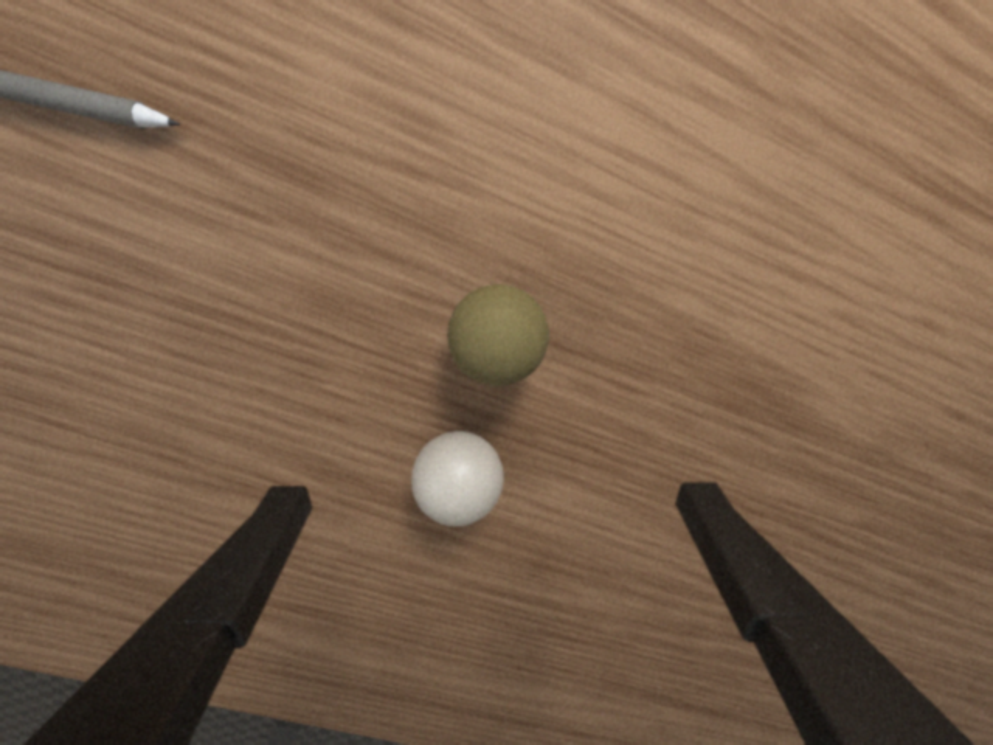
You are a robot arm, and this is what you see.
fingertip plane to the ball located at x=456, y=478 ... 2.3 in.
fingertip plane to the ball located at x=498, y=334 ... 2.3 in.
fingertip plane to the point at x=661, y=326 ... 3.8 in.
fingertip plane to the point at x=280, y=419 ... 3.8 in.
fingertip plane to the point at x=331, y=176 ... 3.9 in.
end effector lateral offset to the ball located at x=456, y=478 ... Left by 0.6 in.
